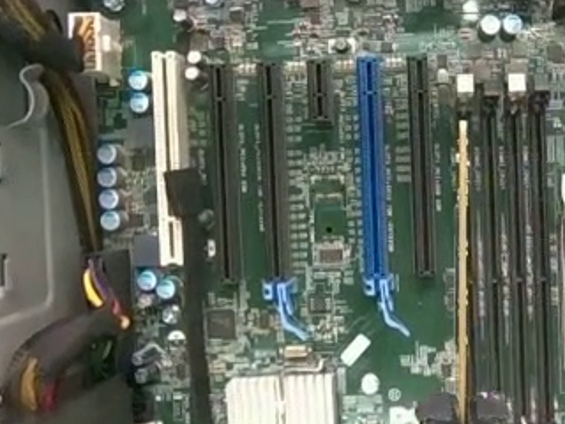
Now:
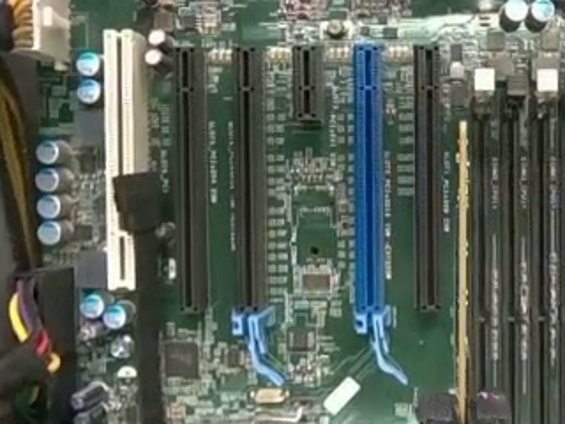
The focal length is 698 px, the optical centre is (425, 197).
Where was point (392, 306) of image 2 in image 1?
[395, 274]
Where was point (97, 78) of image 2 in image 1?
[146, 91]
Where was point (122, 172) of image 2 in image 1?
[170, 168]
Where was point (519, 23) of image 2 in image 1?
[494, 36]
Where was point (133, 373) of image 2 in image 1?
[181, 336]
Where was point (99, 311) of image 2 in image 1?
[153, 285]
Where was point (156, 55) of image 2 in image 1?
[194, 71]
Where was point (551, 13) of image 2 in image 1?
[520, 26]
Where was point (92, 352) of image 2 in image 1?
[146, 319]
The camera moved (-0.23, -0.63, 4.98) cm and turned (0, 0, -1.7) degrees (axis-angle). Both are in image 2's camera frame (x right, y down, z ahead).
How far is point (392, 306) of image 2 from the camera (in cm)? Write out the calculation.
Same point in image 1: (395, 274)
Lens distortion: small
With the camera's turn undone = (395, 274) rotated by (0, 0, 1.7) degrees = (393, 273)
Parallax in y = 273 - 306 = -33 px
Pixels from centre = 273 - 197 = 76 px
Depth = (focal length * move down - pixels from centre * move ahead) / parallax = (698 * (-0.63) - 76 * 4.98) / (-33) = (-439.74 - 378.48) / (-33) = -818.22 / (-33) = 24.8 cm
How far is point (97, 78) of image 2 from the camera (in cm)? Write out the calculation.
Same point in image 1: (146, 91)
Lens distortion: small
With the camera's turn undone = (146, 91) rotated by (0, 0, 1.7) degrees = (149, 83)
Parallax in x = 149 - 97 = 52 px
Pixels from centre = 149 - 425 = -276 px
Depth = (focal length * move right - pixels from centre * move ahead) / parallax = (698 * (-0.23) - (-276) * 4.98) / 52 = (-160.54 - (-1374.48)) / 52 = 1213.94 / 52 = 23.3 cm
